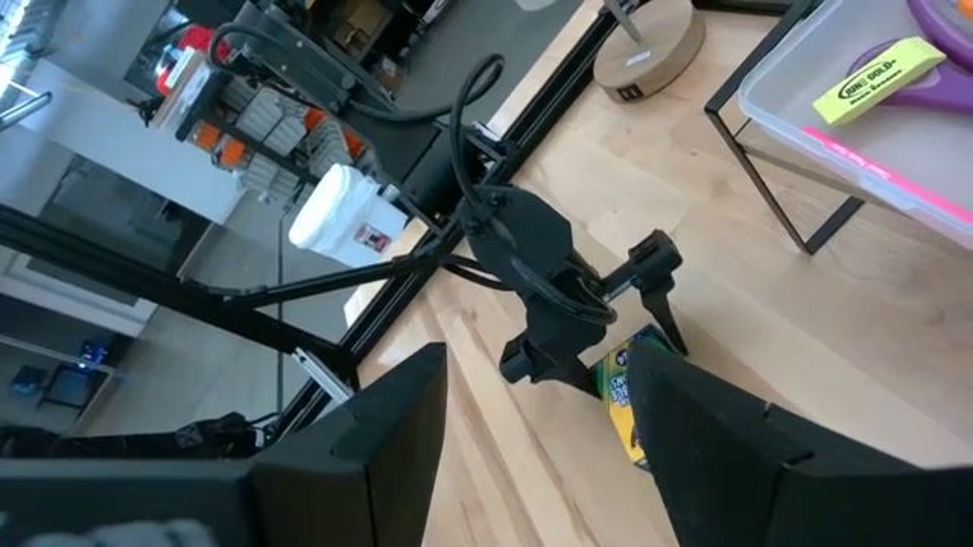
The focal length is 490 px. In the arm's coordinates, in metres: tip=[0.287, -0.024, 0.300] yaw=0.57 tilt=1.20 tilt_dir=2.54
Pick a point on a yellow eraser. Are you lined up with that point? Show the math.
Yellow eraser: pixel (914, 55)
Where the gripper would land if lowered vertically: below the image
Offset right in the image ≈ 0.121 m
Offset up in the image ≈ 0.170 m
Image right, in the arm's axes = (cos(yaw), sin(yaw)) = (cos(0.57), sin(0.57)) = (0.842, 0.540)
Image up, in the arm's axes = (-sin(yaw), cos(yaw)) = (-0.540, 0.842)
Move = offset right × image right + offset up × image up = 0.121 × (0.842, 0.540) + 0.170 × (-0.540, 0.842) = (0.010, 0.208) m
Goal = tip + move = (0.287, -0.024) + (0.010, 0.208) = (0.297, 0.184) m
Distance to move = √(0.010² + 0.208²) = 0.208 m
Lined up (within 0.02 m)? 0.208 ≥ 0.02, so no
